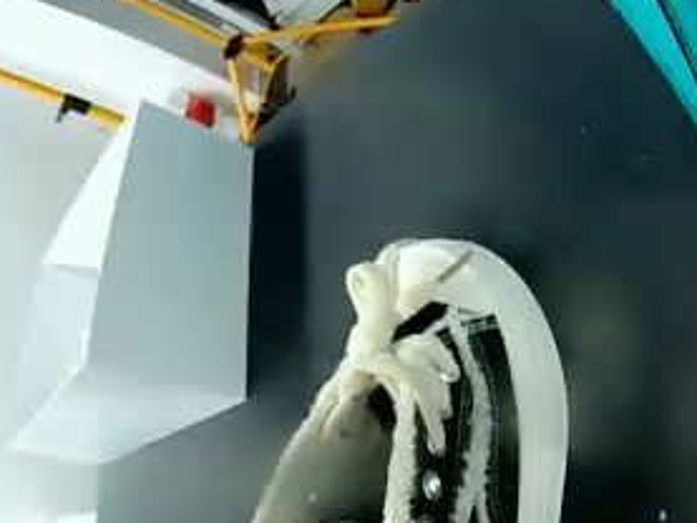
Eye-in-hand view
pixel [494, 21] range from camera: 36.3 cm
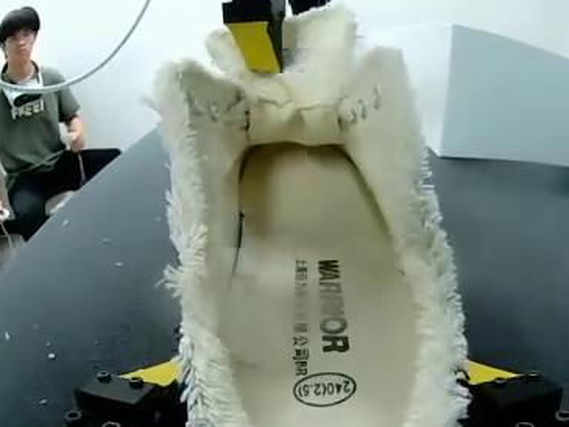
pixel [420, 33] range from camera: 32.5 cm
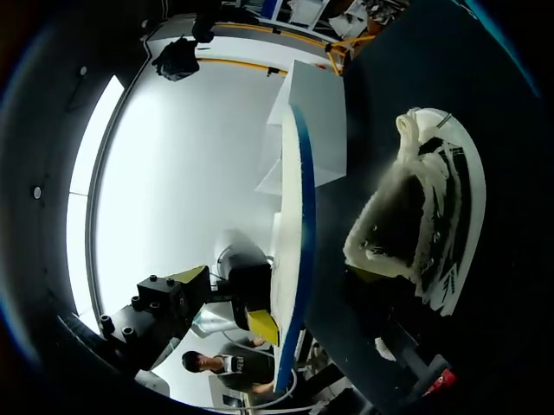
pixel [224, 61] range from camera: 101.1 cm
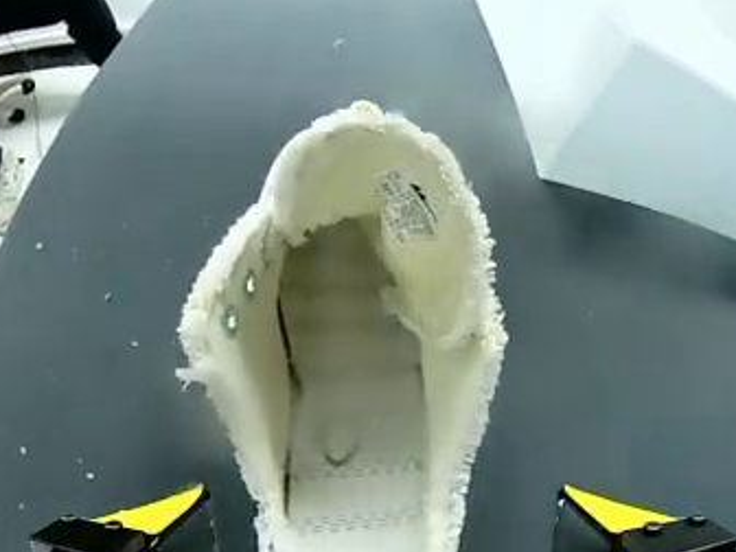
pixel [369, 500] range from camera: 18.5 cm
